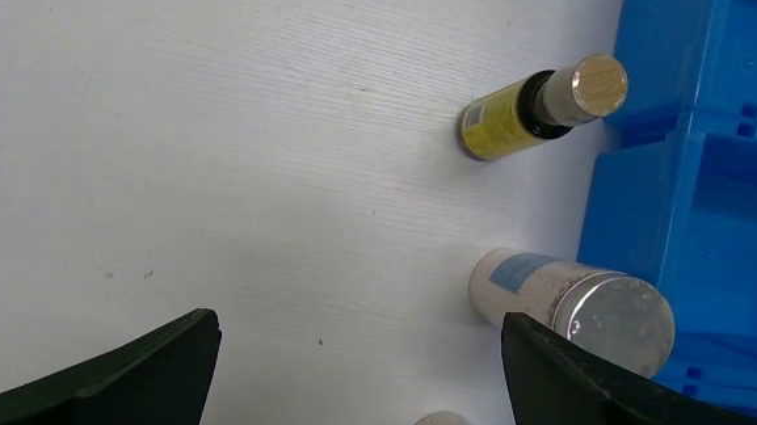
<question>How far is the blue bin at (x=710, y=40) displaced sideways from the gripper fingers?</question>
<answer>187mm right</answer>
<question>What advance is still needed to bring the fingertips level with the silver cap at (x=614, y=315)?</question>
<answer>56mm</answer>
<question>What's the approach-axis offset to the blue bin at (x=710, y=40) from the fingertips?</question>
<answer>191mm</answer>
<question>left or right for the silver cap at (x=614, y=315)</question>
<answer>Right</answer>
